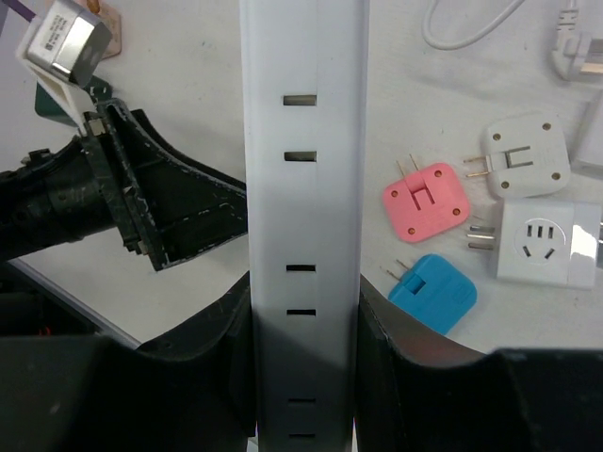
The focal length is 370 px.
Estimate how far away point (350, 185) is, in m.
0.093
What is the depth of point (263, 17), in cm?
8.3
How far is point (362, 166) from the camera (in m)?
0.094
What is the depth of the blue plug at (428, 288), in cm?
29.2
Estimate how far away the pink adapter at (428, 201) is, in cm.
30.4
